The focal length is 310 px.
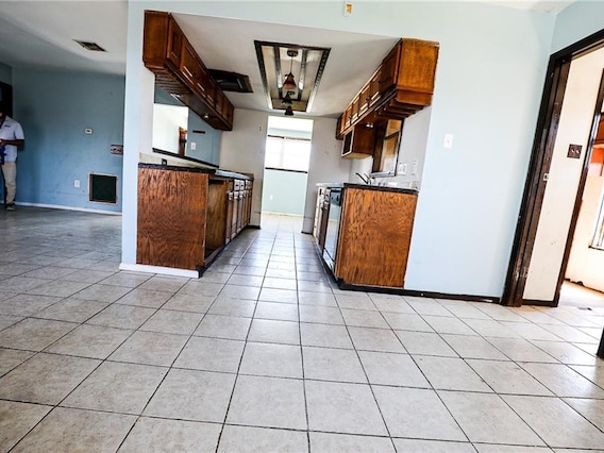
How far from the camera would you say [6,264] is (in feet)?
7.68

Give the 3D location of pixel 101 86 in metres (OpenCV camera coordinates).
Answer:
(-3.59, -2.50, 5.29)

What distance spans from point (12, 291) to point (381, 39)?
3.20 meters

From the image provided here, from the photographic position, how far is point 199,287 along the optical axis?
2330 mm

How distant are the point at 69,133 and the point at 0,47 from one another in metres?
1.45

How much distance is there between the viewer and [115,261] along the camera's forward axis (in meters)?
2.77

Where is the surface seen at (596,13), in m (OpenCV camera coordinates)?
(1.99, -1.45, 2.17)

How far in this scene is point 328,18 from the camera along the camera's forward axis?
7.79 ft

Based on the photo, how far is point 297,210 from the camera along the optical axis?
8.39 m

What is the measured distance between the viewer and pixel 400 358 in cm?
163

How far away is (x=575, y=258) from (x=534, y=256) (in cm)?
177

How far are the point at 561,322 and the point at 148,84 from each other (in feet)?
12.6

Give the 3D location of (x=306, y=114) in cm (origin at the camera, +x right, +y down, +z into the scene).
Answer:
(7, -199, 542)

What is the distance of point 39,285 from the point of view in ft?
6.61

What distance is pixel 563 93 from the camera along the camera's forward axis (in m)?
2.52

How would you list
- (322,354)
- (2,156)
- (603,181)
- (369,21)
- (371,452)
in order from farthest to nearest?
1. (2,156)
2. (603,181)
3. (369,21)
4. (322,354)
5. (371,452)

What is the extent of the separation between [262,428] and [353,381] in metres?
0.50

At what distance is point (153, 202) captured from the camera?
2497 millimetres

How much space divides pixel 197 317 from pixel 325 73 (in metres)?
2.92

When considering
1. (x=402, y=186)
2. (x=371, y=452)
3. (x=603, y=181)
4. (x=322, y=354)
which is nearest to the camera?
(x=371, y=452)

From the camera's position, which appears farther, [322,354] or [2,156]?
[2,156]

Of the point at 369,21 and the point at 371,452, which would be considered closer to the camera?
the point at 371,452

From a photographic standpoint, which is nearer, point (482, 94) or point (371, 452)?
point (371, 452)
